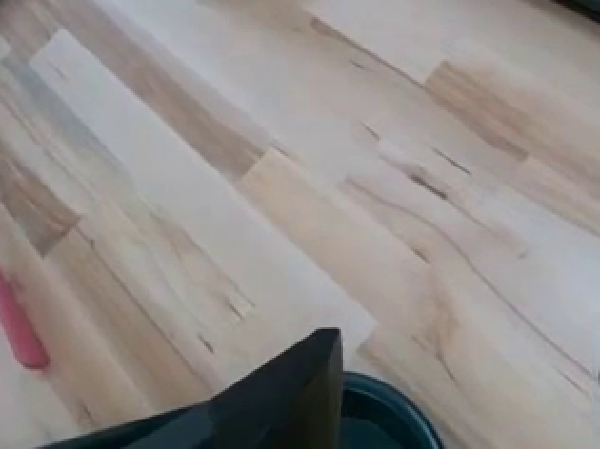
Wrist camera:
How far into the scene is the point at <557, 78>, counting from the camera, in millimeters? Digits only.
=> 366
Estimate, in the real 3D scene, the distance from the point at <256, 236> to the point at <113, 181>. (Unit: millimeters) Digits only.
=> 137
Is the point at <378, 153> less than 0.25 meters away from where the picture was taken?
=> No
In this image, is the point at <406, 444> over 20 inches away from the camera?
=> No
